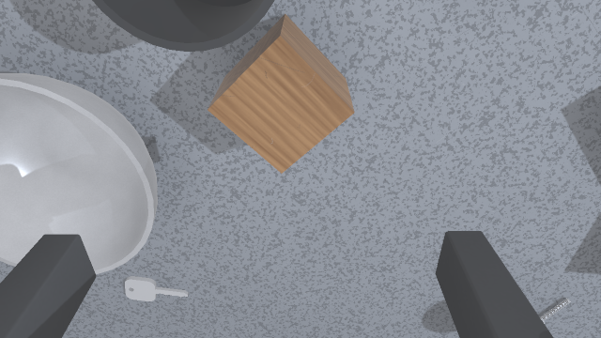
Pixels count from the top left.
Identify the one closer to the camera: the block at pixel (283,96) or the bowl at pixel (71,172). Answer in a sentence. The block is closer.
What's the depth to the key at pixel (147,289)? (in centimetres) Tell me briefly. About 31.2 cm.
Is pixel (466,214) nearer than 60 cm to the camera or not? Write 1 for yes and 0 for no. 1
